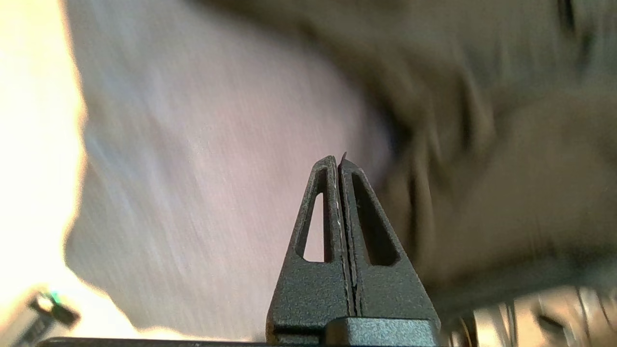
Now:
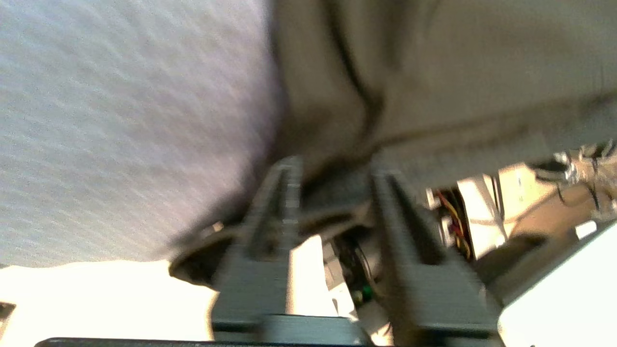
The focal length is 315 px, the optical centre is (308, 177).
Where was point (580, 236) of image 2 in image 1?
out of view
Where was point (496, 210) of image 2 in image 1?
[510, 346]
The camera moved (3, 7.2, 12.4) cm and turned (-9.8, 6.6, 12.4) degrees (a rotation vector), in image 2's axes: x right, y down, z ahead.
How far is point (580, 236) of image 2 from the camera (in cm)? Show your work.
Same point in image 1: out of view, so can't triangulate
Depth by eye: about 28.8 cm
